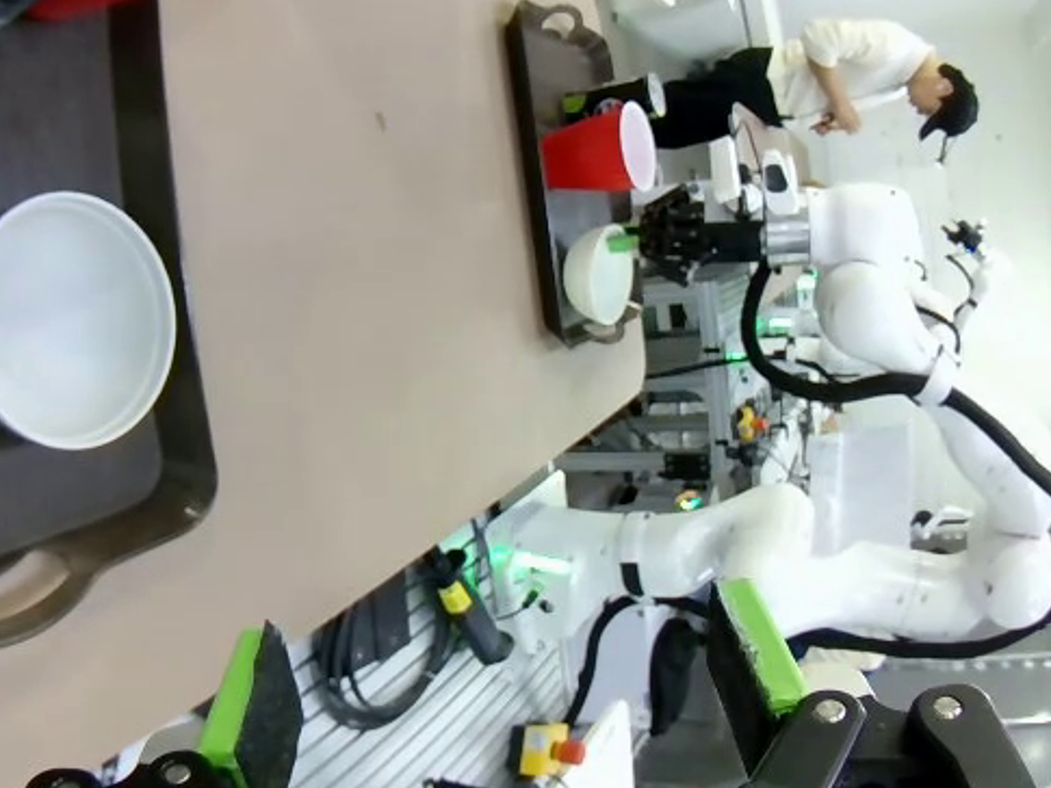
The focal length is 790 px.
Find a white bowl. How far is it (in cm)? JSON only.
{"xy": [63, 323], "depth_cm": 36.1}
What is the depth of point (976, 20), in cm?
420.2
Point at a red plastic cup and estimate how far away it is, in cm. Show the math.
Pixel: (603, 154)
Opposite edges: (598, 115), (598, 189)
Span in pixels = 189 - 115 = 74 px
True span: about 7.9 cm
Depth = focal length * true span / span in pixels = 790 * 7.9 / 74 = 84.3 cm
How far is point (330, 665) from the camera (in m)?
0.743
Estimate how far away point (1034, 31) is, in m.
4.017
